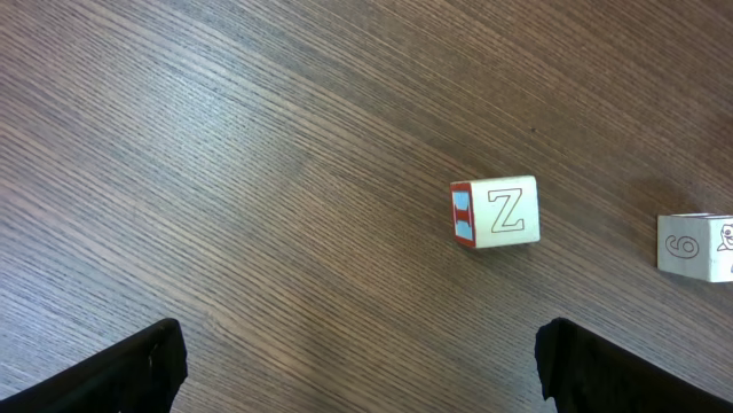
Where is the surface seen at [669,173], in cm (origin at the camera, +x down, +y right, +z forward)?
(-1.9, 16.7, 20.3)

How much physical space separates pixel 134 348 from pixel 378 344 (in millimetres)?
134

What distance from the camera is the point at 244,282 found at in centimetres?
18.5

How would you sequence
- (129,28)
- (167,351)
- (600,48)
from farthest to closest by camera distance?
1. (600,48)
2. (129,28)
3. (167,351)

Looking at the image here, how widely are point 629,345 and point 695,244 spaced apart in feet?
0.214

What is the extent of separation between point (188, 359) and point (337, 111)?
0.472ft

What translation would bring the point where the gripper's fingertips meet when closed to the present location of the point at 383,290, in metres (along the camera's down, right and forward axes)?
(0.009, 0.009, 0.096)

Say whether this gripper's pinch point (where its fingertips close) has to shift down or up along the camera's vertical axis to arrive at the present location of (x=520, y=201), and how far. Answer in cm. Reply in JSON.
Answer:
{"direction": "up", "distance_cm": 3.6}

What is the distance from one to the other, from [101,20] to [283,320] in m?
0.169

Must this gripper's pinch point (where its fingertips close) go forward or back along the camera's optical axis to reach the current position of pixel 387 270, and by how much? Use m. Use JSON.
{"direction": "forward", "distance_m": 0.096}

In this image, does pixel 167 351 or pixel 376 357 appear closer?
pixel 167 351

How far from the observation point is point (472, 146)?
0.193 meters

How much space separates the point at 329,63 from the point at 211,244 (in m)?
0.107

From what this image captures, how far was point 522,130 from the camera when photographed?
0.640 ft

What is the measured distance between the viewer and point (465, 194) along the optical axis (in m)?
0.168

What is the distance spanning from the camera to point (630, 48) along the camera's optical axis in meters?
0.199

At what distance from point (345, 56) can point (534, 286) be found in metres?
0.155

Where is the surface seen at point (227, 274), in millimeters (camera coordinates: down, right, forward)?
(33, -70, 184)

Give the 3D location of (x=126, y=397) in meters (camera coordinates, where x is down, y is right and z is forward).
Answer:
(0.038, -0.049, 0.074)

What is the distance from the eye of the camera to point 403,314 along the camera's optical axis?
19.3 cm

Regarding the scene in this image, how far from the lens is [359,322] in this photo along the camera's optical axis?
19.1 centimetres

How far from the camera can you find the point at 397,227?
0.627 ft

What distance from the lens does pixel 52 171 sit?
0.175 metres

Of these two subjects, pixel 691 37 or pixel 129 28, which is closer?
pixel 129 28

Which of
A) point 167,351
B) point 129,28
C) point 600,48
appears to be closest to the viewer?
point 167,351

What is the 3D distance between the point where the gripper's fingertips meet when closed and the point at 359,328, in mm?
100

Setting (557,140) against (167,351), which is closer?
(167,351)
